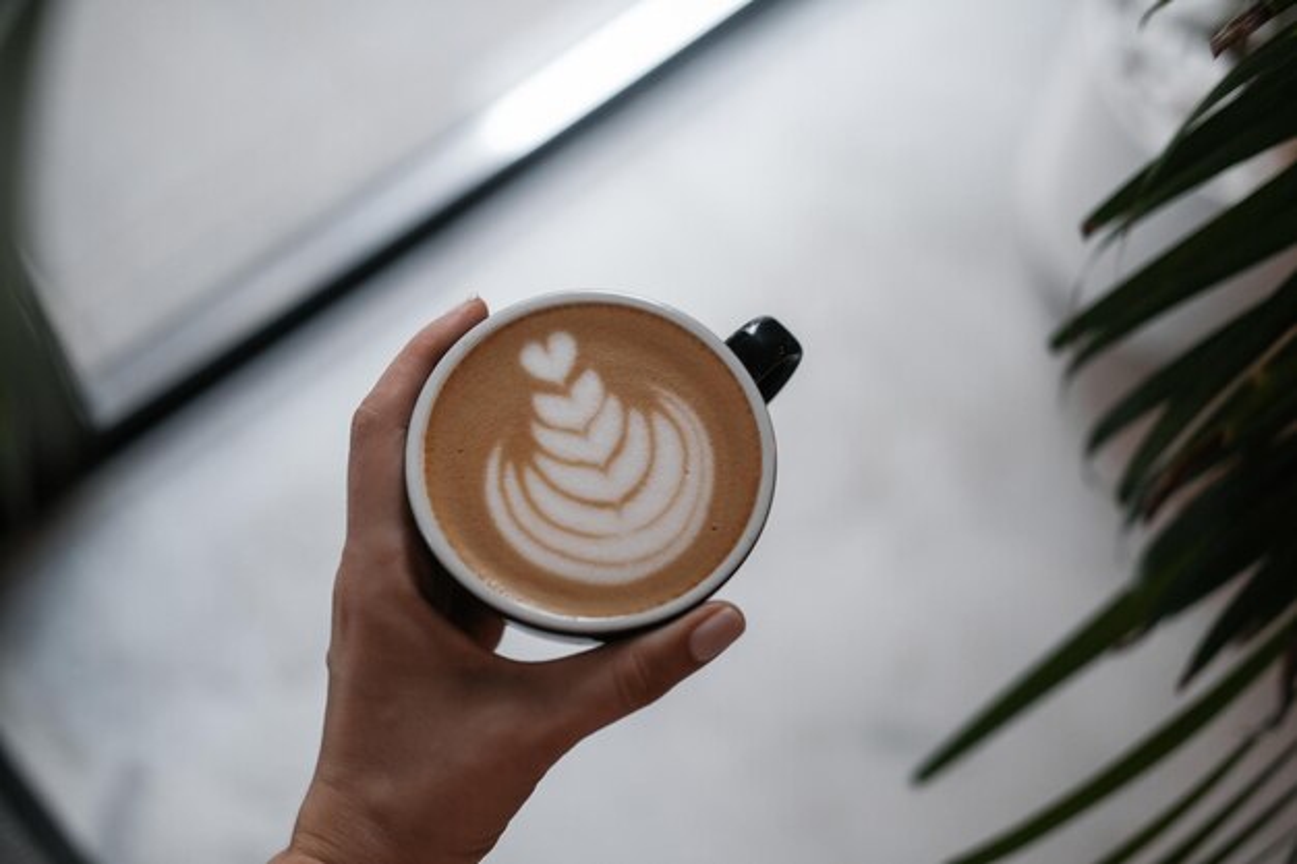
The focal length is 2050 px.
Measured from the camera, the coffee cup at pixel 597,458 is 56 cm away.
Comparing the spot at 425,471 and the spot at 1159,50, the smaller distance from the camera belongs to the spot at 425,471.
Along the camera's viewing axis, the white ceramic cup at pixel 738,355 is 58 cm out.
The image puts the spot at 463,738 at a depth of 57 cm.
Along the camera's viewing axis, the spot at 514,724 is 56 cm out.
